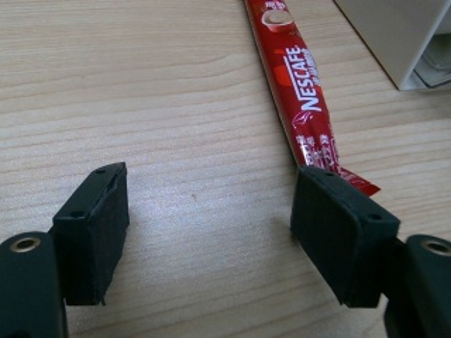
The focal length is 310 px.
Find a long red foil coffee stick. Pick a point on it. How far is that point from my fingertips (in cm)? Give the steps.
Where the fingertips would meet: pixel (207, 189), depth: about 11.4 cm
Long red foil coffee stick: pixel (286, 58), depth: about 13.4 cm
Forward = object depth - fingertip depth = 13.4 - 11.4 = 2.0 cm
Right of the fingertips: about 3.7 cm
Down from the fingertips: about -5.6 cm
Distance = sqrt(forward^2 + right^2 + down^2) = sqrt(2.0^2 + 3.7^2 + (-5.6)^2) = 7.0 cm
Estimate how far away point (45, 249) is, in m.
0.062
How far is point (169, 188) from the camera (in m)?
0.119
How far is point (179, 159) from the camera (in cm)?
12.5
